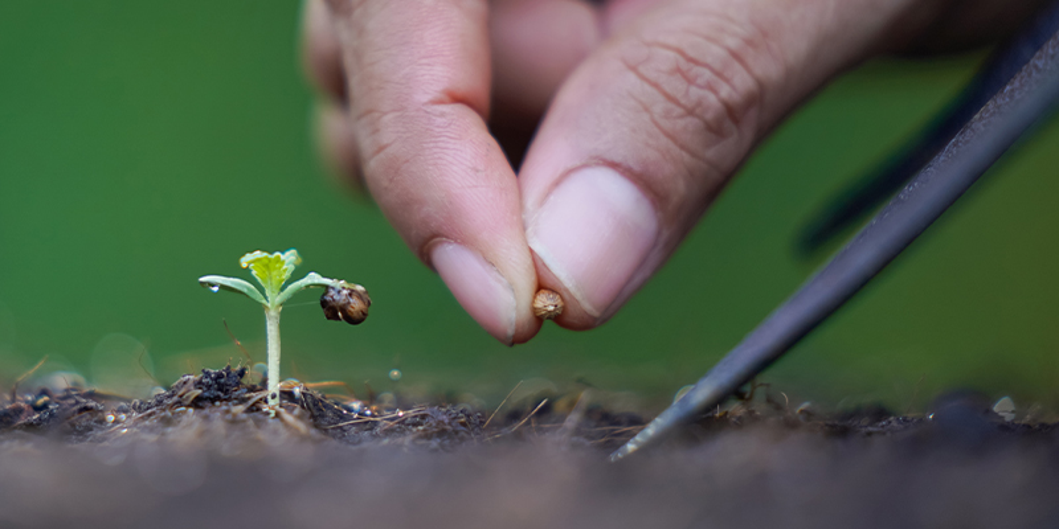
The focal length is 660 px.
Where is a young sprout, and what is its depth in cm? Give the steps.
Position in the image: (278, 295)
Edge pixels: (199, 279), (367, 315)
Span in pixels = sqrt((367 - 199)^2 + (315 - 279)^2) = 172 px
Actual span: about 2.2 cm
Depth = focal length * actual span / span in pixels = 660 * 2.2 / 172 = 8.4 cm
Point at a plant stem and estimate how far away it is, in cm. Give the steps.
Position in the image: (273, 353)
Edge pixels: (272, 308), (274, 406)
Span in pixels = sqrt((274 - 272)^2 + (406 - 308)^2) = 98 px
Actual span: about 1.2 cm
Depth = focal length * actual span / span in pixels = 660 * 1.2 / 98 = 8.1 cm
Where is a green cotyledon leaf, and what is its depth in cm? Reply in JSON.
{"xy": [232, 286], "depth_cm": 8.3}
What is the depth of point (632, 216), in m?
0.11
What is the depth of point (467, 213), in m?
0.10
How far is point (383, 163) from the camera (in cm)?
11.6
